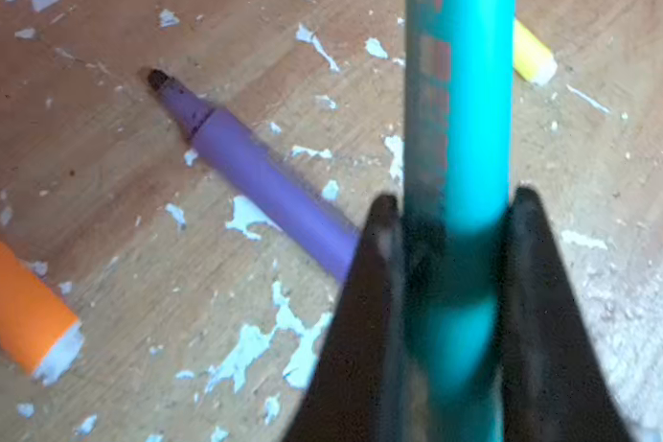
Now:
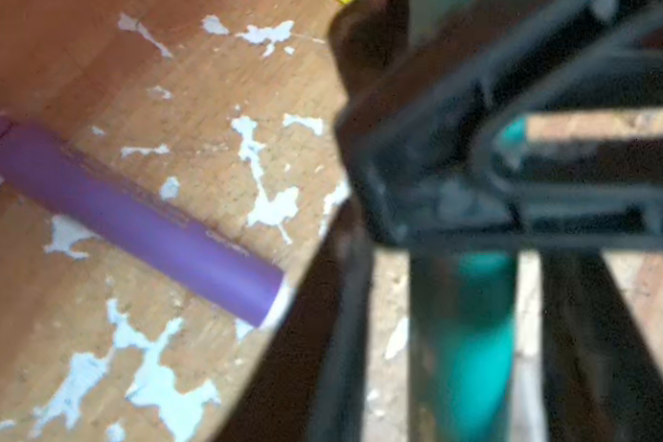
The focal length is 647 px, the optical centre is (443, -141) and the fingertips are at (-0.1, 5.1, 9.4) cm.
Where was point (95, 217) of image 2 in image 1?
[270, 204]
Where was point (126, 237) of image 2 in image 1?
[295, 227]
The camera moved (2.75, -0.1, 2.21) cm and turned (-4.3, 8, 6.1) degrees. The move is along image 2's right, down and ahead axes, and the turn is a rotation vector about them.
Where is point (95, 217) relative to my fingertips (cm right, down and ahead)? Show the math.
Match in image 1: (270, 204)
Lens distortion: small
Without the rotation = (270, 204) rotated by (4.3, -8, -6.1) degrees = (214, 178)
Parallax in x = 214 − 95 = 119 px
Pixels from centre = 214 − 443 = -229 px
Depth = (focal length × move right − pixels from centre × move ahead) ÷ parallax = (647 × 2.75 − (-229) × 2.21) ÷ 119 = (1779.25 − (-506.09)) ÷ 119 = 2285.34 ÷ 119 = 19.2 cm
Right of the camera ≈ -10.4 cm
Down from the camera ≈ 10.0 cm
From the fingertips = (right, down, depth) − fingertips = (-10.4, 10.0, 19.2) − (-0.1, 5.1, 9.4) = (-10.3, 4.9, 9.8) cm
Is that point where the fingertips would close? no
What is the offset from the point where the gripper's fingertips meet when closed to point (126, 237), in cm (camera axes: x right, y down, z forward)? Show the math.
Match in image 1: (295, 227)
Lens distortion: small
Without the rotation = (295, 227) rotated by (4.3, -8, -6.1) degrees = (243, 196)
Parallax in x = 243 − 126 = 117 px
Pixels from centre = 243 − 443 = -200 px
Depth = (focal length × move right − pixels from centre × move ahead) ÷ parallax = (647 × 2.75 − (-200) × 2.21) ÷ 117 = (1779.25 − (-442)) ÷ 117 = 2221.25 ÷ 117 = 19.0 cm
Right of the camera ≈ -9.4 cm
Down from the camera ≈ 10.4 cm
From the fingertips = (right, down, depth) − fingertips = (-9.4, 10.4, 19.0) − (-0.1, 5.1, 9.4) = (-9.3, 5.3, 9.6) cm
Is that point where the fingertips would close? no
